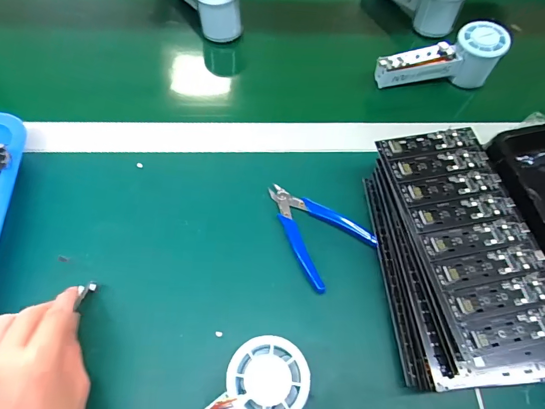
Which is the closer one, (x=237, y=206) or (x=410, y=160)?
(x=410, y=160)

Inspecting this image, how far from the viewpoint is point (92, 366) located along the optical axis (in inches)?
12.59

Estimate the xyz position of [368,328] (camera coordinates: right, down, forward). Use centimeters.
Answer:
(8.4, 10.9, 32.8)

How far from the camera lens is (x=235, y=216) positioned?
0.39 meters

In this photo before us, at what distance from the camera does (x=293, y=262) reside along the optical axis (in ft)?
1.18

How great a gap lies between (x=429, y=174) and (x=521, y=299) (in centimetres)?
12.4

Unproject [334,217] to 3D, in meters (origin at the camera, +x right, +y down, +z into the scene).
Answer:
(0.063, 0.013, 0.381)

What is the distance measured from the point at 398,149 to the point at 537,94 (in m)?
0.35

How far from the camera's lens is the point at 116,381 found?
0.32 meters

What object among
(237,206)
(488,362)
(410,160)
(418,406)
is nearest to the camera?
(488,362)

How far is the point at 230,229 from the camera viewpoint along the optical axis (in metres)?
0.38

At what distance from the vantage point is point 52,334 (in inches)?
10.09

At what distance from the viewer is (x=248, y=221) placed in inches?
15.04

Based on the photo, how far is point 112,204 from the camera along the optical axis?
1.275 feet

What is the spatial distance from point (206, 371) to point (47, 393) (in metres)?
0.13

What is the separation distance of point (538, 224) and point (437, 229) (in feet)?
0.30

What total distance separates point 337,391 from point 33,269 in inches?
11.39

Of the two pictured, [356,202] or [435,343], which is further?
[356,202]

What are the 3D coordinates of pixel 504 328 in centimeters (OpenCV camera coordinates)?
(17.1, 9.2, 27.8)

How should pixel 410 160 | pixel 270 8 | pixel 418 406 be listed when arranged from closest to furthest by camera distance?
pixel 418 406, pixel 410 160, pixel 270 8

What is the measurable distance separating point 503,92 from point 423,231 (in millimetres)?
450

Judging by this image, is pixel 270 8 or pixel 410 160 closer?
pixel 410 160

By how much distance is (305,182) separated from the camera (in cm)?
41.4
